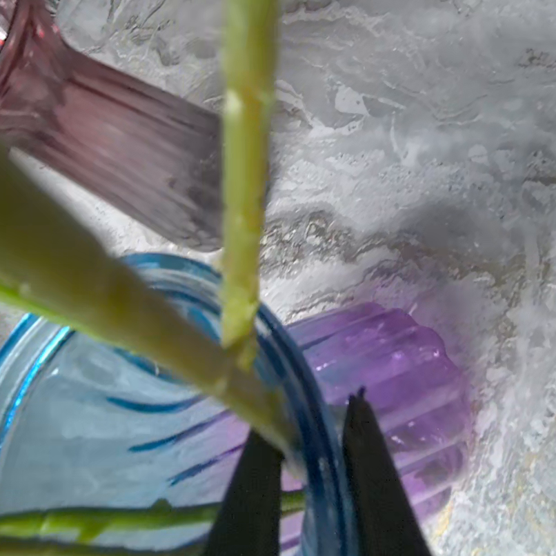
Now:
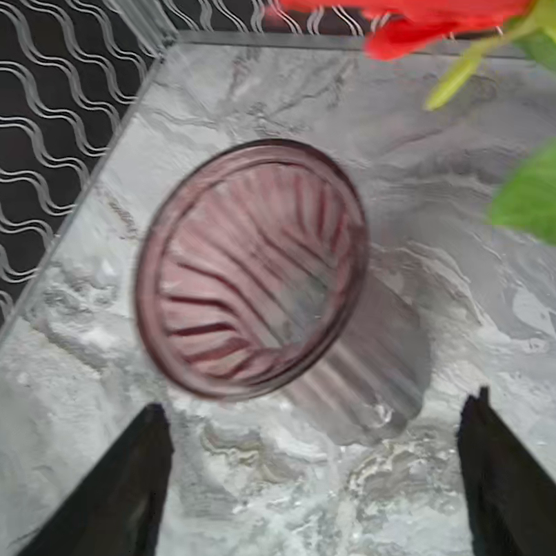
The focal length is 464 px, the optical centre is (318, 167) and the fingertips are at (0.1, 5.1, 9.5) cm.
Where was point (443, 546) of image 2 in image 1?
[290, 301]
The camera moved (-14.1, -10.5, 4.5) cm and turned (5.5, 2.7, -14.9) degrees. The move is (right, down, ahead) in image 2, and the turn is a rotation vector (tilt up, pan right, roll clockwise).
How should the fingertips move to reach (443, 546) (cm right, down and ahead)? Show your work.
Same point in image 1: (290, 301)
Lens distortion: small
With the camera's turn undone = (290, 301) rotated by (-5.5, -2.7, 14.9) degrees = (226, 336)
Parallax in x = 226 - 443 = -217 px
Pixels from centre = 226 - 318 = -92 px
Depth = (focal length * move right - pixels from centre * move ahead) / parallax = (464 * (-14.1) - (-92) * 4.5) / (-217) = (-6542.4 - (-414)) / (-217) = -6128.4 / (-217) = 28.2 cm
Right of the camera ≈ 7.7 cm
Down from the camera ≈ 21.6 cm
From the fingertips = (right, down, depth) - fingertips = (7.7, 21.6, 28.2) - (0.1, 5.1, 9.5) = (7.6, 16.5, 18.7) cm
Between the fingers? no
